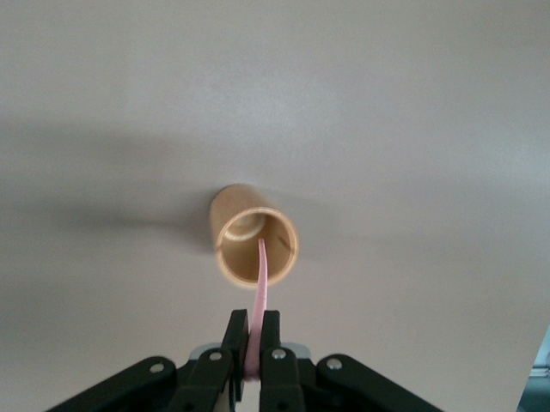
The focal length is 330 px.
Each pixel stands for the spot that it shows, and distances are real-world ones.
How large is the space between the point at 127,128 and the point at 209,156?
0.095 m

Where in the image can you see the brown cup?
(254,246)

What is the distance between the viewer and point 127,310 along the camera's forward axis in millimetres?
421

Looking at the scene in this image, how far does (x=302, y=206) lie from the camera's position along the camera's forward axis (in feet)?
1.440

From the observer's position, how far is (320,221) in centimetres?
44.9

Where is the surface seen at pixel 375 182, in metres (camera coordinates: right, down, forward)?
(0.133, -0.034, 0.453)

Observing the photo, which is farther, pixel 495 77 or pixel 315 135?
pixel 495 77

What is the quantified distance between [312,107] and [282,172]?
0.087 metres

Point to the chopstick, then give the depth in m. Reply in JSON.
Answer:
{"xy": [260, 287], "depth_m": 0.194}

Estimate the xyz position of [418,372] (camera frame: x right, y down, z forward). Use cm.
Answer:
(23.8, 27.9, 55.8)

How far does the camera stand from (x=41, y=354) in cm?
41.0

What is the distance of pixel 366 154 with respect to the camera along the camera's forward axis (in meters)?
0.440

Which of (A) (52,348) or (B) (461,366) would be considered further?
(B) (461,366)

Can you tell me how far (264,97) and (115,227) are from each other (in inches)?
9.22

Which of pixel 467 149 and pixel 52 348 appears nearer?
pixel 52 348

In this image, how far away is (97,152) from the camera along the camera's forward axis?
14.53 inches

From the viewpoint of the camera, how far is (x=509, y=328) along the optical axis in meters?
0.579

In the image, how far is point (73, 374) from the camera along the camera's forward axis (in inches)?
16.77

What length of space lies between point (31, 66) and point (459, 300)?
655 mm
